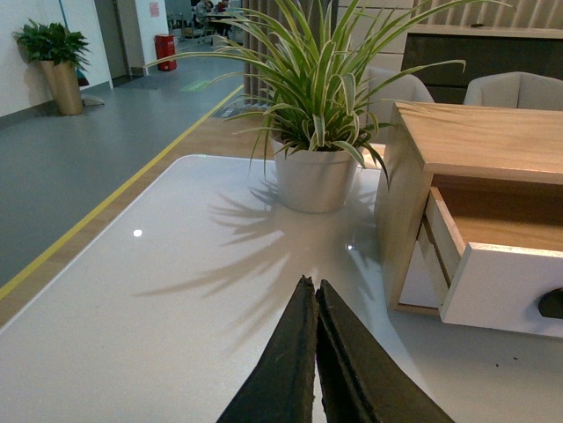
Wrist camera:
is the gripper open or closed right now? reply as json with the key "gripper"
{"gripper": "closed"}
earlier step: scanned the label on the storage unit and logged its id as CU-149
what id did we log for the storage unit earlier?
the storage unit's id was logged as CU-149.
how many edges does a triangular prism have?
nine edges
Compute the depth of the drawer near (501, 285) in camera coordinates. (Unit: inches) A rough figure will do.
approximately 10 inches
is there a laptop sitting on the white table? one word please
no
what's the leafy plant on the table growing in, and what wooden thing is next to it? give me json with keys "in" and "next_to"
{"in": "white pot", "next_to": "wooden cabinet"}
